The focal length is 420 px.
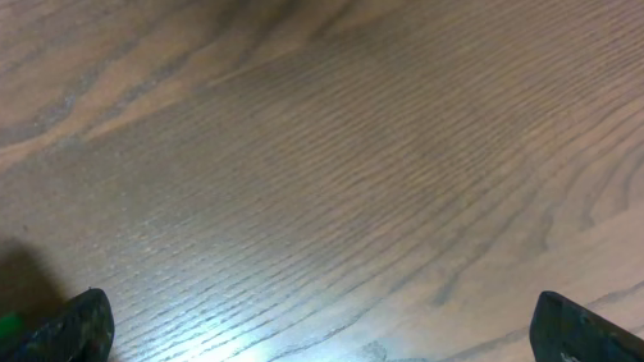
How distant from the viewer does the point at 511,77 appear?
262 mm

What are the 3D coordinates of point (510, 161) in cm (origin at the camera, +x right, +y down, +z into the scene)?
(11.9, -1.2, 26.4)

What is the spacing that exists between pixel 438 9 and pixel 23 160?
0.258 meters

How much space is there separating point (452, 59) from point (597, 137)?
0.362 feet

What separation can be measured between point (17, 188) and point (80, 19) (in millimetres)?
101

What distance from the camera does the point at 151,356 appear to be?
240 mm

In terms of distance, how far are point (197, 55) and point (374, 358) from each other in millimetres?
211

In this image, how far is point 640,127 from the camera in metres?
0.275

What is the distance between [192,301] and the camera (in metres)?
0.242

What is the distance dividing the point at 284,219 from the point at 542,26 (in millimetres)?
204

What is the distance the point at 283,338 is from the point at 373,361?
58 mm

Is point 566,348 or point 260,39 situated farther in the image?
point 260,39

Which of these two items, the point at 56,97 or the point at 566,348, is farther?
the point at 56,97

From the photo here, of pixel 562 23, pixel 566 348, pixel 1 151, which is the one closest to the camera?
pixel 566 348

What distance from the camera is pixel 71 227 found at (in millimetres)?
232

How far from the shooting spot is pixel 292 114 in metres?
0.246

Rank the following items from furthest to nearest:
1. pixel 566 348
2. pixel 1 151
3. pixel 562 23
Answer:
pixel 562 23 → pixel 1 151 → pixel 566 348

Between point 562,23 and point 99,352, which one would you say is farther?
point 562,23

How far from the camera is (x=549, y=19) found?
0.868 feet

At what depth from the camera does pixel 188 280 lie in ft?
0.793

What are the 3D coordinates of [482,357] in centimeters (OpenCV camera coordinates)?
(10.2, 11.3, 26.6)

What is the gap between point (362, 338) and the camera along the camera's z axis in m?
0.256

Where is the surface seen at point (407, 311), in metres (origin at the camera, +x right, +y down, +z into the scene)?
(0.053, 0.081, 0.259)
